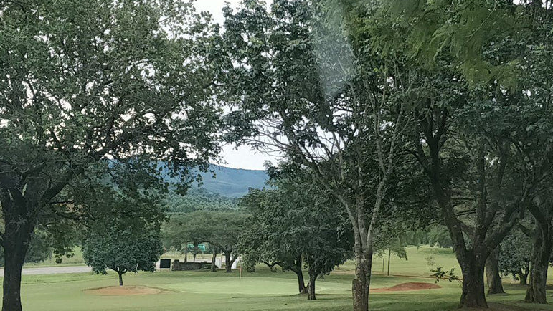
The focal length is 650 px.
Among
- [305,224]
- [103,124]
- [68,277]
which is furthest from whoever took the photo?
[68,277]

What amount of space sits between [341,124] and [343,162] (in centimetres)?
124

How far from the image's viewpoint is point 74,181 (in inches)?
803

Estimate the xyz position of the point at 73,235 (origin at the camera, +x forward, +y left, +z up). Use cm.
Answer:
(2469, 755, -300)

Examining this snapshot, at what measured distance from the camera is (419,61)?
40.0 feet

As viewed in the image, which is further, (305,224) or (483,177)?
(305,224)

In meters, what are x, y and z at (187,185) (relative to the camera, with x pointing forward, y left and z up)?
(22.06, 2.97, -1.01)

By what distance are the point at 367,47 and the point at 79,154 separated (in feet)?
28.5

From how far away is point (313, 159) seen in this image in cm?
1936

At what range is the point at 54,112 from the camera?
1803cm

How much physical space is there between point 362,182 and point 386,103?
2.80 meters

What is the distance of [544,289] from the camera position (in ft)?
94.6

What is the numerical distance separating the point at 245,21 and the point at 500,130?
7.42m

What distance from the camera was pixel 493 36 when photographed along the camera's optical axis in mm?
8053

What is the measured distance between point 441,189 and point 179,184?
8790 millimetres

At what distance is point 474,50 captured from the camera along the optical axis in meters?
7.76

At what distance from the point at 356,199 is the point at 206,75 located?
20.1 feet

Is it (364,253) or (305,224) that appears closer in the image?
(364,253)

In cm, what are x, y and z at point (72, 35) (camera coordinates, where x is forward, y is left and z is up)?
(1900, 578, 342)

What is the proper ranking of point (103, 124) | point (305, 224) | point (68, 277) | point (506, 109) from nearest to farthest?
point (506, 109), point (103, 124), point (305, 224), point (68, 277)

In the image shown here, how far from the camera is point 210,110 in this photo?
20.7m

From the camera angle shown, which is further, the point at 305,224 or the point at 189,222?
the point at 189,222

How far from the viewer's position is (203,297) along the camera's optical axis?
38766mm
